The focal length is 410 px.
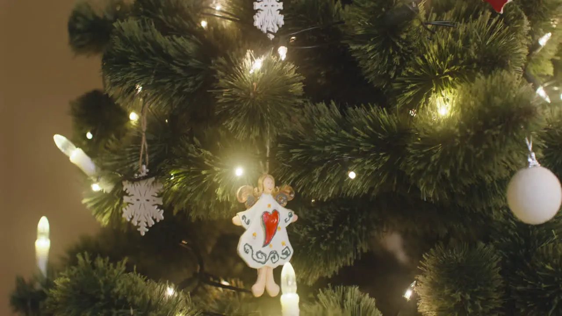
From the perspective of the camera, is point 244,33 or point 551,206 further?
point 244,33

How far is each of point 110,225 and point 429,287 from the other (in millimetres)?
470

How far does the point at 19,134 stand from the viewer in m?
0.89

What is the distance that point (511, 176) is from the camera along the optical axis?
1.50ft

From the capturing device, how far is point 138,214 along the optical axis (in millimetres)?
517

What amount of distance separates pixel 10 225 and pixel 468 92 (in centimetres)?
90

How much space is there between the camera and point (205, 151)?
0.49 metres

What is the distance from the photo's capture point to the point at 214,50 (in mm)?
490

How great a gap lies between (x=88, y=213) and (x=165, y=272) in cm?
38

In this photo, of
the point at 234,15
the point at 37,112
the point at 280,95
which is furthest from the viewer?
the point at 37,112

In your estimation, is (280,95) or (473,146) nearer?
(473,146)

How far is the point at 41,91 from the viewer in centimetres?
92

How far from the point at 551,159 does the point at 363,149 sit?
0.25 meters

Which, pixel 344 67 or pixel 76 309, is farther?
pixel 344 67

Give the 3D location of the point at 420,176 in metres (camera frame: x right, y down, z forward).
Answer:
(0.14, 0.02, 0.41)

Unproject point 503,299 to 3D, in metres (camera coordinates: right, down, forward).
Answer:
(0.24, 0.15, 0.45)

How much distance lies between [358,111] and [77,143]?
1.60 feet

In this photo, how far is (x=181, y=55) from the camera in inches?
18.5

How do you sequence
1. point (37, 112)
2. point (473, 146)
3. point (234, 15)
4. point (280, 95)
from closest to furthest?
point (473, 146) → point (280, 95) → point (234, 15) → point (37, 112)

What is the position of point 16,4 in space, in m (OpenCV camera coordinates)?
(-0.58, -0.34, 0.91)

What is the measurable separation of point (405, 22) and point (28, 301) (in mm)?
495

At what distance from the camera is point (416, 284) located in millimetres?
529

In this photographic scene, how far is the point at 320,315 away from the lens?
1.39 ft
